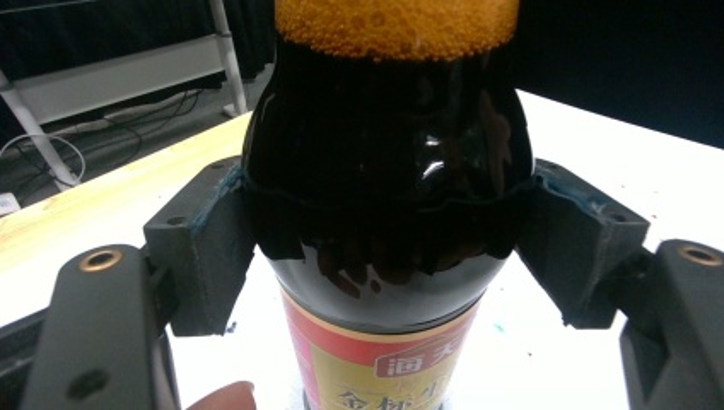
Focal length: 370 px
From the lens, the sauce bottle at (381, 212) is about 3in away.
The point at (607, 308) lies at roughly 3in from the camera.
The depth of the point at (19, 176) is 51in.
